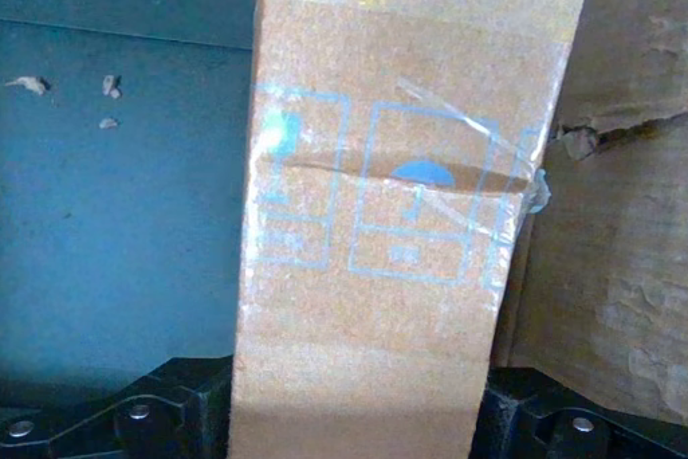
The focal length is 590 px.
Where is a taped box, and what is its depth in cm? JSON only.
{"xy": [411, 75], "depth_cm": 10.4}
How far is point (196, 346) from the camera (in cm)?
28.9
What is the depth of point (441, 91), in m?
0.104
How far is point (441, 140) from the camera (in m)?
0.107
